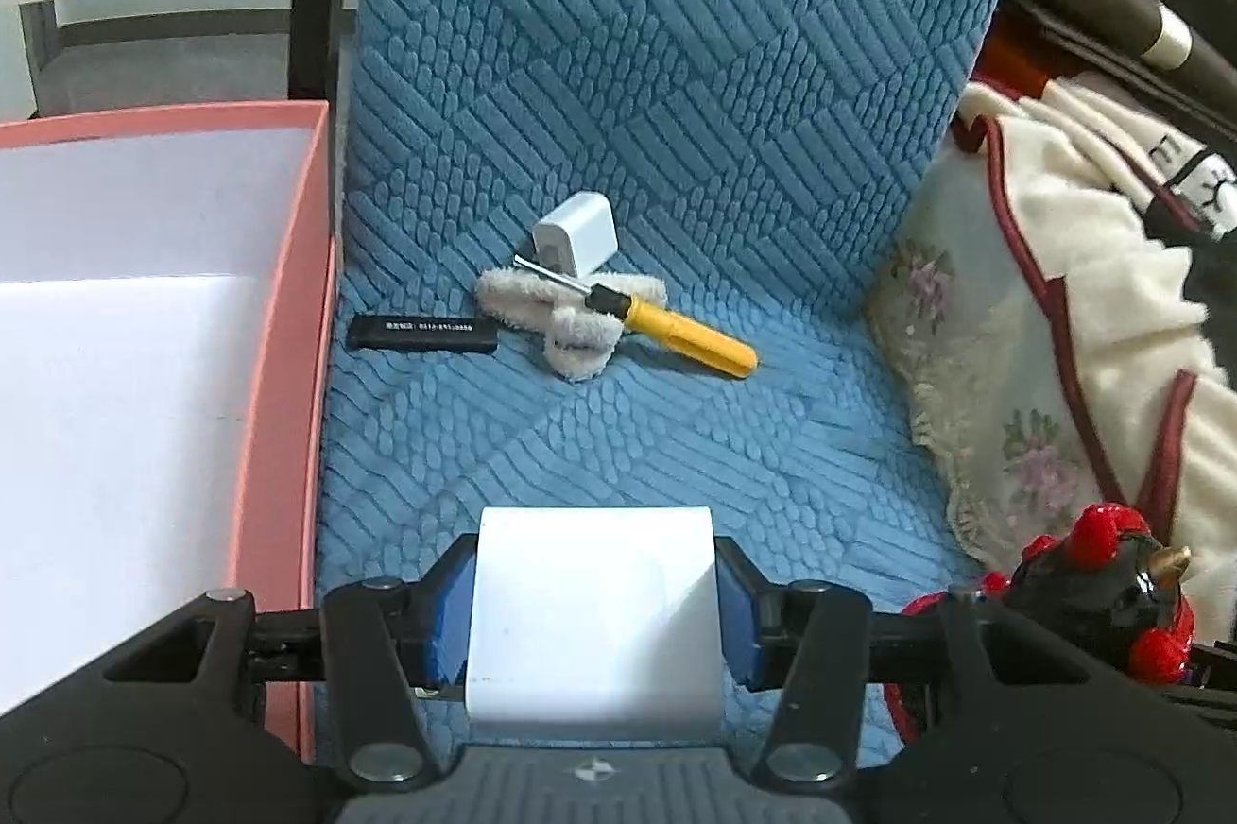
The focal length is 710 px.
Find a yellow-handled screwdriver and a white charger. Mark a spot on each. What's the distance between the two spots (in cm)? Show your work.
Yellow-handled screwdriver: at (670, 329), depth ~ 40.4 cm
White charger: at (575, 235), depth ~ 39.4 cm
Gap in the image plane ~ 7.5 cm
Depth gap = 40.4 - 39.4 = 1.0 cm
Straight-line distance = sqrt(gap in the image plane**2 + depth gap**2) = sqrt(7.5**2 + 1.0**2) = 7.6 cm
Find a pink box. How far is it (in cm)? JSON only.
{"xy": [87, 312], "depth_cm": 35.2}
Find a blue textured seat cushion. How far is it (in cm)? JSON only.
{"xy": [712, 13], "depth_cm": 33.7}
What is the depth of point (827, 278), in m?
0.477
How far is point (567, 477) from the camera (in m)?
0.359
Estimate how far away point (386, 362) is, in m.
0.380
